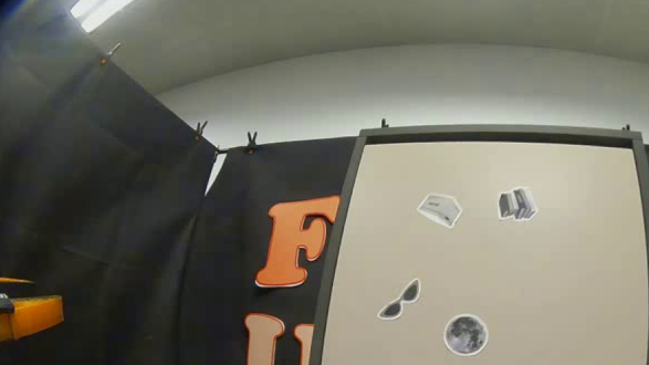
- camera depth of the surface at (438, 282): 13.6 in.
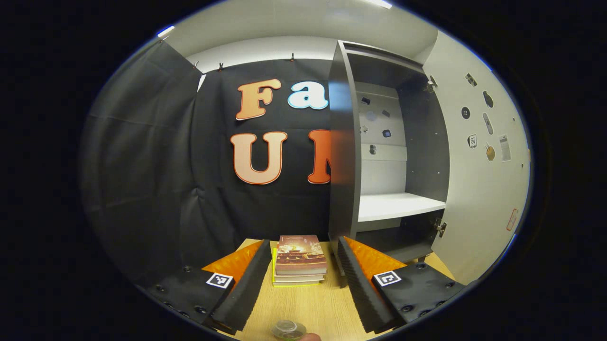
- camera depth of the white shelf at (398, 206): 14.8 in.
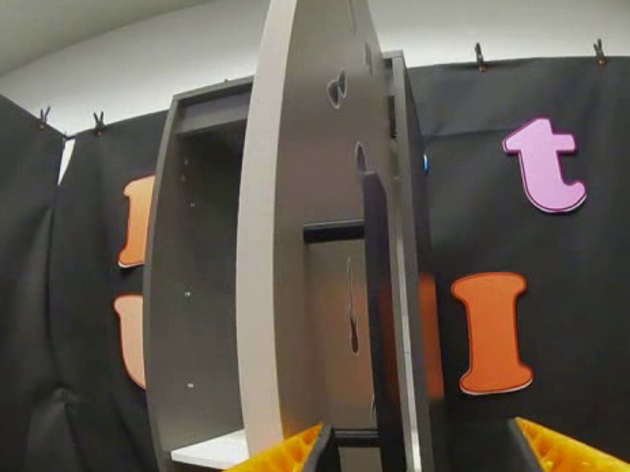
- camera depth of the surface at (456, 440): 23.7 in.
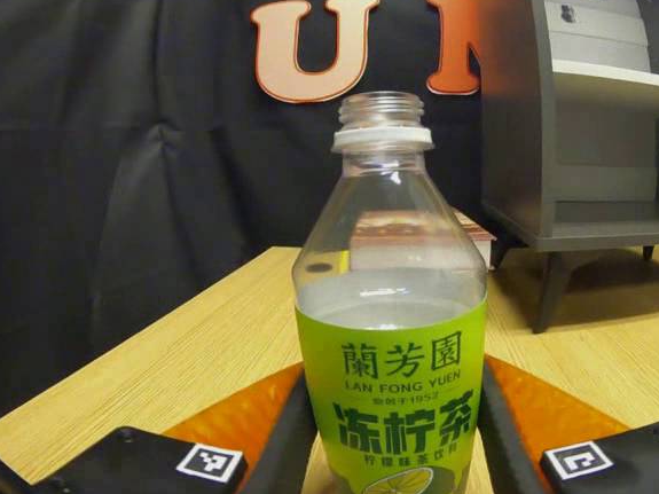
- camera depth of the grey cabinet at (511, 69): 14.3 in.
